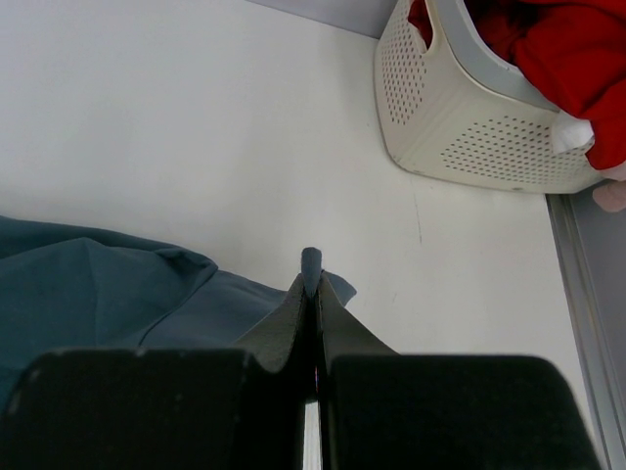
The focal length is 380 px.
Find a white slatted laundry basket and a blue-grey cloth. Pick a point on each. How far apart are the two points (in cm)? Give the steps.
White slatted laundry basket: at (464, 119), depth ≈ 39.4 cm
Blue-grey cloth: at (81, 288), depth ≈ 32.3 cm
Gap in the image plane ≈ 38.9 cm
Depth gap = 39.4 − 32.3 = 7.1 cm
Straight-line distance = √(gap in the image plane² + depth gap²) = √(38.9² + 7.1²) = 39.5 cm
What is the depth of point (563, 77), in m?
0.318
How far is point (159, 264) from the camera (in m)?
0.348
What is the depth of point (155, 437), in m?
0.031
